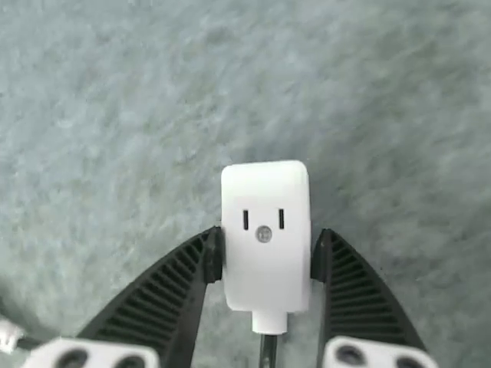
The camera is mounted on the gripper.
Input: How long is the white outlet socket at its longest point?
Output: Roughly 6.1 cm.
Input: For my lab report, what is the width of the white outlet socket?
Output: Roughly 2.9 cm.
